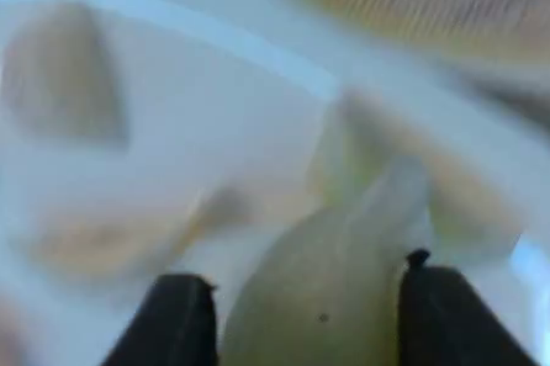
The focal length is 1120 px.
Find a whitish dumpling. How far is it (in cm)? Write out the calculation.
Position in the image: (61, 75)
Edge pixels: (37, 19), (77, 141)
Span in pixels = √((77 - 37)² + (141 - 19)²) = 128 px
Physical span ≈ 3.6 cm
Distance = focal length · physical span / span in pixels = 1120 · 3.6 / 128 = 31.5 cm
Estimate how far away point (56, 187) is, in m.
0.312
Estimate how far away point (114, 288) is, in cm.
30.3
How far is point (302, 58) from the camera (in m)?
0.296
